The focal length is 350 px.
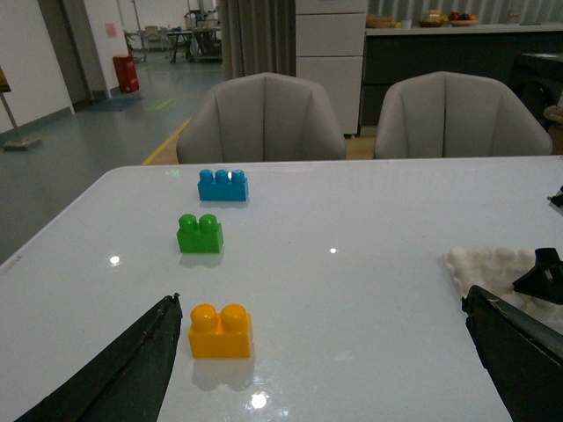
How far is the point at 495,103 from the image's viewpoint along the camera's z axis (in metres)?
0.97

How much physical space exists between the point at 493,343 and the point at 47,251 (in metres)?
0.66

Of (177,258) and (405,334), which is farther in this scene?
(177,258)

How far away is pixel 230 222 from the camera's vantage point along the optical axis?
63.1 centimetres

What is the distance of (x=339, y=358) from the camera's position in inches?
14.83

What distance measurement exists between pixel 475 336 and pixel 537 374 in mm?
20

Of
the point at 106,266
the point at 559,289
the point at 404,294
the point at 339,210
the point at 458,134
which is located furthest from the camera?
the point at 458,134

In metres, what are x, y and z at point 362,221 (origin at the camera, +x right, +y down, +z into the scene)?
(0.144, 0.010, 0.622)

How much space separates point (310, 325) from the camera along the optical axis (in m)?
0.42

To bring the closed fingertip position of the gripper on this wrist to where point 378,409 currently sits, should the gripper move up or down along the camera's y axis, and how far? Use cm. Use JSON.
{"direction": "down", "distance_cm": 16.0}

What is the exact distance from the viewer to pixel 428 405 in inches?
12.89

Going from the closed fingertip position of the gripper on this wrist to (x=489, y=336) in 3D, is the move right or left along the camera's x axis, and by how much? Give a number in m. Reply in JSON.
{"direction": "right", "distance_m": 0.044}

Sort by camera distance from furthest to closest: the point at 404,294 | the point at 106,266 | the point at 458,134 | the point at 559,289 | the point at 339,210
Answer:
the point at 458,134 > the point at 339,210 > the point at 106,266 > the point at 404,294 > the point at 559,289

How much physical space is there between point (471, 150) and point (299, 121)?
493 millimetres

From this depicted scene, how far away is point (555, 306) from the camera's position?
0.39 m

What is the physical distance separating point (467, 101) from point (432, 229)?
587 mm

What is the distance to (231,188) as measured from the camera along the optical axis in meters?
0.68

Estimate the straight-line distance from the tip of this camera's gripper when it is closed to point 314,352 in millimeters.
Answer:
311

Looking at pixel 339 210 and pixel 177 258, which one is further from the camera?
pixel 339 210

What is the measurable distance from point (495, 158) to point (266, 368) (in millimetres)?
812

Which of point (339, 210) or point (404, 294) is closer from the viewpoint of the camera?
point (404, 294)

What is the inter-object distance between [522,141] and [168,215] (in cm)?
91.6

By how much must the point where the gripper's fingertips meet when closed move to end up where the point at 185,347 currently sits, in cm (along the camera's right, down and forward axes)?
(-11.7, 12.6, 29.1)

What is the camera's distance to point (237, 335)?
362mm

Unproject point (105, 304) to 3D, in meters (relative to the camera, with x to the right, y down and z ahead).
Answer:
(-0.233, 0.117, 0.462)

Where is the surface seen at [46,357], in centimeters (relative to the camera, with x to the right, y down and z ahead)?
(-26.5, 15.9, 39.2)

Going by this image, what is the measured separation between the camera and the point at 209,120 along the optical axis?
1.02 metres
